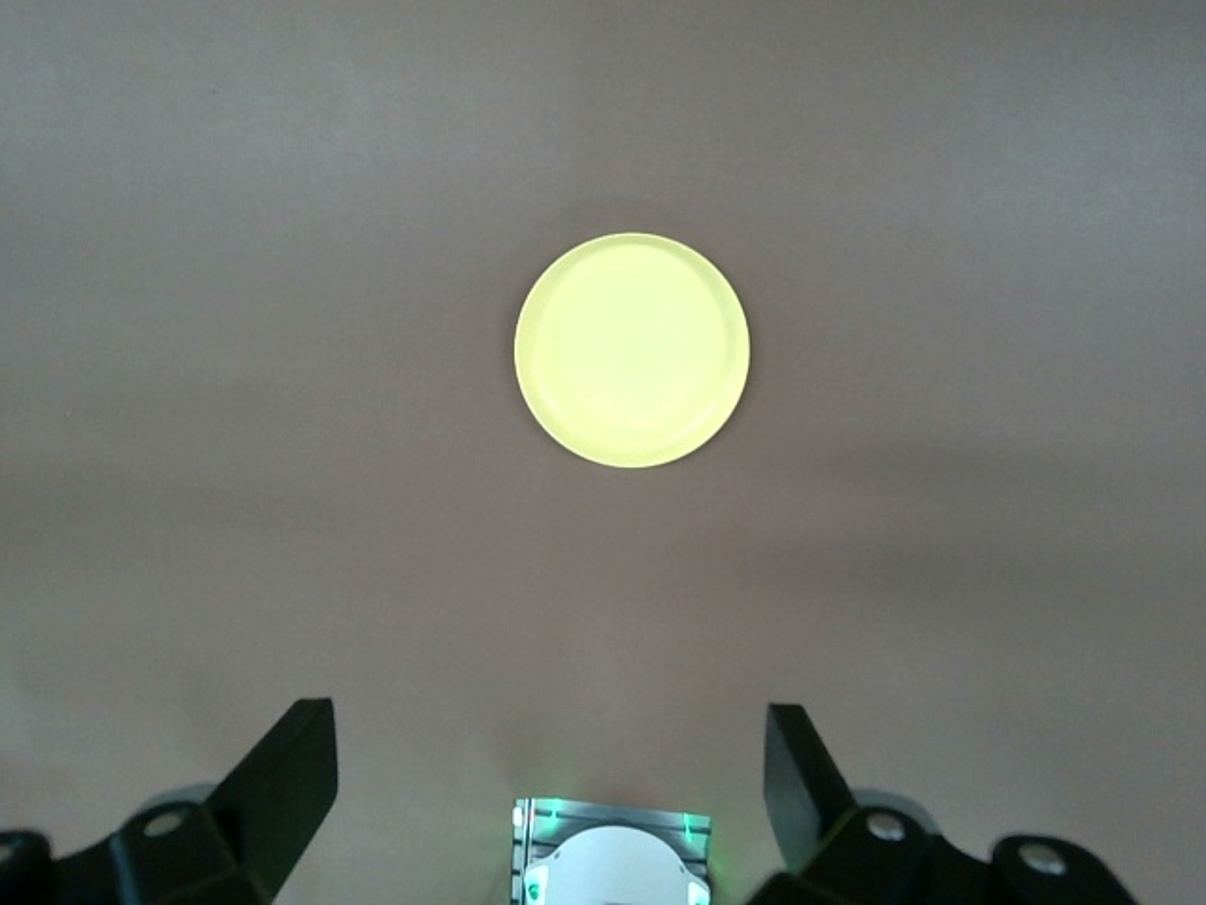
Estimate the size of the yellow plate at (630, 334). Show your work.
True size ≈ 18.5 cm
Edge pixels: (515, 350), (749, 350)
Size in pixels = 749 - 515 = 234 px
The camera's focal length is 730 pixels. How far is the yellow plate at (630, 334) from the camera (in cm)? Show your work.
Depth = focal length × true size / size in pixels = 730 × 18.5 / 234 = 57.7 cm
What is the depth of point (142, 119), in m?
0.57
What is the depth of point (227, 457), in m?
0.63
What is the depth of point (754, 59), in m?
0.53
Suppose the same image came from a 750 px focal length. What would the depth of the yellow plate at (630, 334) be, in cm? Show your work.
Depth = focal length × true size / size in pixels = 750 × 18.5 / 234 = 59.3 cm
